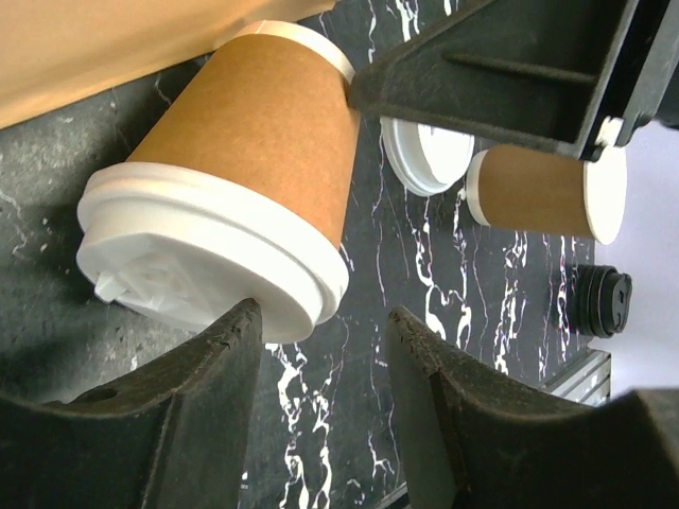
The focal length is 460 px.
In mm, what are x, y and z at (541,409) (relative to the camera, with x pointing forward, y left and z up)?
(67, -30, -23)

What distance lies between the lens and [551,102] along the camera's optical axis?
159mm

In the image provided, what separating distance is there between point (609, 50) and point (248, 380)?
5.85 inches

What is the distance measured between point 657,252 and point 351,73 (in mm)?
593

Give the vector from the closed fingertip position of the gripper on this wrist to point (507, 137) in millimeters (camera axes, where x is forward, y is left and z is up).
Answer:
(11, -64, 60)

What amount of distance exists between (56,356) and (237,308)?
3.16 inches

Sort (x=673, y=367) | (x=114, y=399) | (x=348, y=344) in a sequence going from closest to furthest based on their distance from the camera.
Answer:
(x=114, y=399) → (x=348, y=344) → (x=673, y=367)

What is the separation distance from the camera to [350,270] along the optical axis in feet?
0.889

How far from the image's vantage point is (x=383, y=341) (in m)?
0.296

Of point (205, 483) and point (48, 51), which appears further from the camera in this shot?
point (48, 51)

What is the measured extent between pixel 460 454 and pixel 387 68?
0.134 meters

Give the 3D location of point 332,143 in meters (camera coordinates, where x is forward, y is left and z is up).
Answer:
(0.156, 0.002, 0.037)

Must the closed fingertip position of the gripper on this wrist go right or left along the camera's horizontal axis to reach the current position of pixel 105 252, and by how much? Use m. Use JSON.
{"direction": "left", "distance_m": 0.063}

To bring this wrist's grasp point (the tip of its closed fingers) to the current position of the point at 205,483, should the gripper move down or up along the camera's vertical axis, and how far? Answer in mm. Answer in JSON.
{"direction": "down", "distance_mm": 22}

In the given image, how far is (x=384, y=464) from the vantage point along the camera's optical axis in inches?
11.87

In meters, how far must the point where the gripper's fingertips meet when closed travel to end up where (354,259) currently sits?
0.127

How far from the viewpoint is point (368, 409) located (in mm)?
287

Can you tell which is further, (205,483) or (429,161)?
(429,161)

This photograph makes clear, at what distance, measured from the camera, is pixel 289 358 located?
0.787 ft

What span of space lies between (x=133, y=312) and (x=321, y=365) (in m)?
0.112

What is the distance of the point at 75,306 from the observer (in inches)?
6.53

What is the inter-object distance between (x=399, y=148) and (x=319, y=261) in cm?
17.2

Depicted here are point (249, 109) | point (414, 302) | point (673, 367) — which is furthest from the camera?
point (673, 367)

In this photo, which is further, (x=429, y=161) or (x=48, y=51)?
(x=429, y=161)

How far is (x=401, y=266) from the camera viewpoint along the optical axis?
30.7 cm

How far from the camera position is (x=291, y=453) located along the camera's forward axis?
0.243 m

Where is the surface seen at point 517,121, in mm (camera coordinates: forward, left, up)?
(161, -62, 47)
